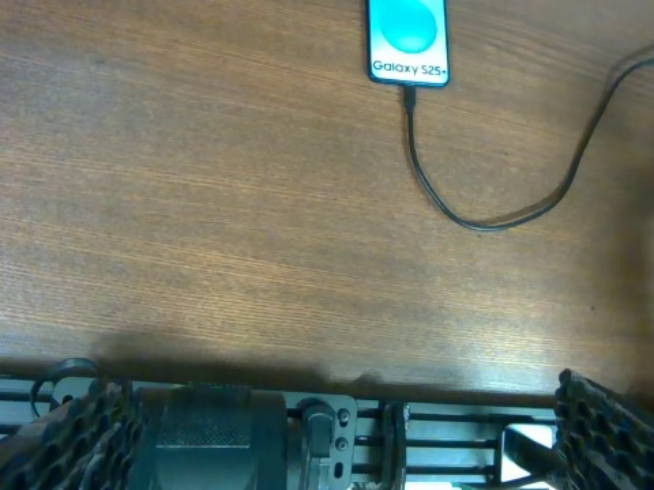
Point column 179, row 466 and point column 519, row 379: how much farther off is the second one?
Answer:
8.3 inches
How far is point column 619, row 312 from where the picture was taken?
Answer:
16.2 inches
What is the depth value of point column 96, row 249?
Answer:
13.0 inches
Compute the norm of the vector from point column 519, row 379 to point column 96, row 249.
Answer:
14.2 inches
